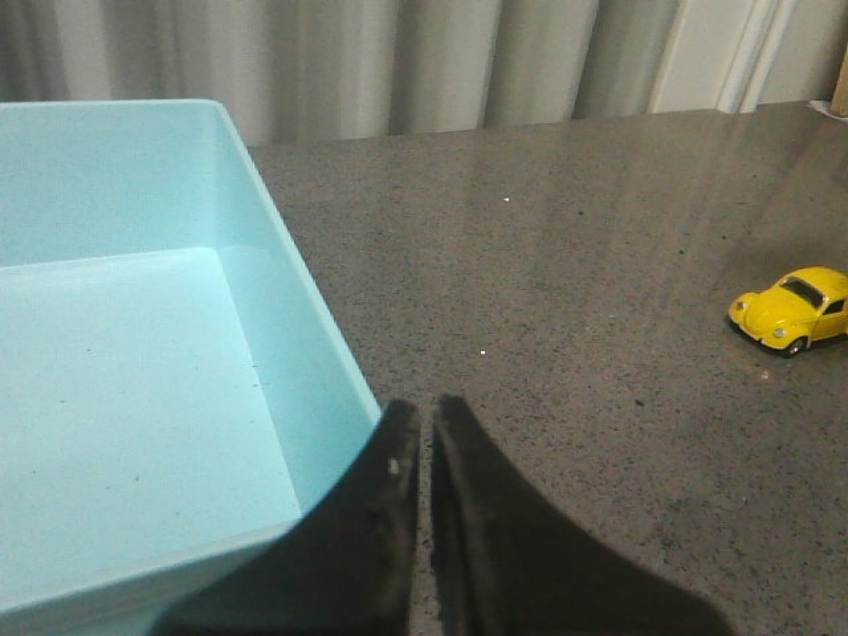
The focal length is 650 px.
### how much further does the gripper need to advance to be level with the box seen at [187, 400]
about 189 mm

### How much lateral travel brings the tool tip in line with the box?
left: 114 mm

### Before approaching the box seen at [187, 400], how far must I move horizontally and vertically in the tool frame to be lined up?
left: 114 mm, down: 92 mm

